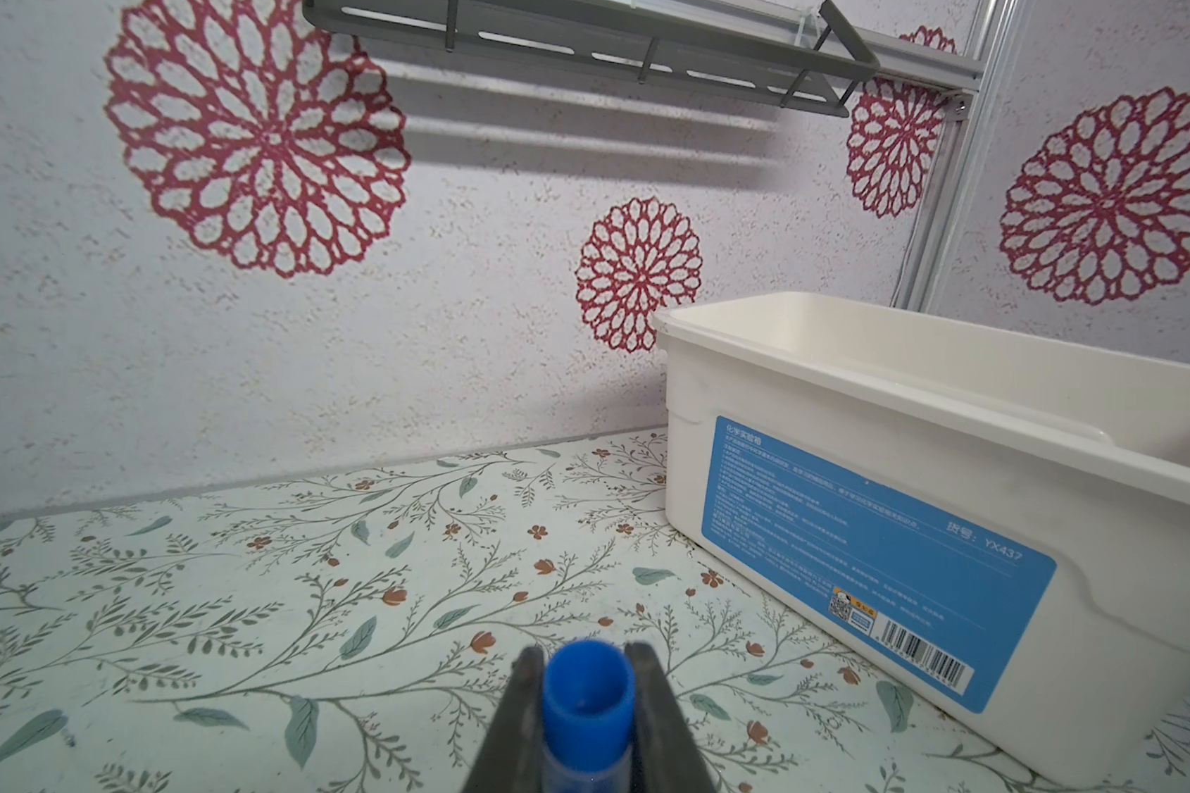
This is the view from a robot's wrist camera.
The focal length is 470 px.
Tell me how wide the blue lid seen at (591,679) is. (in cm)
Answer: 1.3 cm
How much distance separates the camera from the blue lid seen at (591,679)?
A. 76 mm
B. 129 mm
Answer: A.
